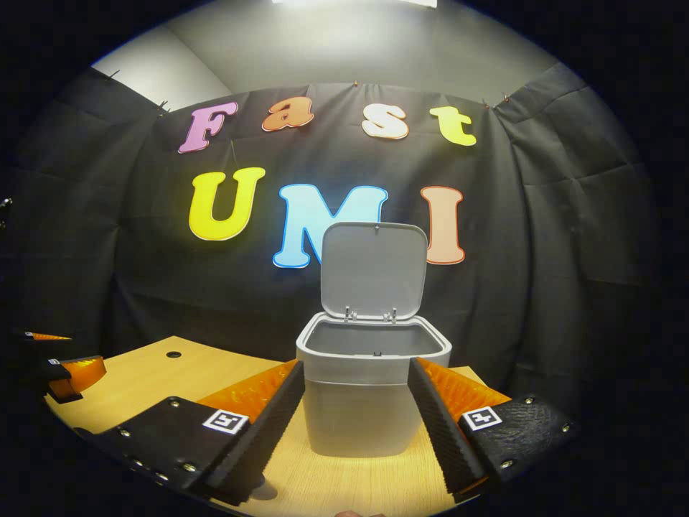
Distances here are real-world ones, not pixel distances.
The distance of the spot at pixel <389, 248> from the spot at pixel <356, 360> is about 24.2 cm.
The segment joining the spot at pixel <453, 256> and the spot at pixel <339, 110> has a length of 80.1 cm.
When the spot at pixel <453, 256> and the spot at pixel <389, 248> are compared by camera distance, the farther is the spot at pixel <453, 256>.
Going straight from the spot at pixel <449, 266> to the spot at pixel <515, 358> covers 51.4 cm.
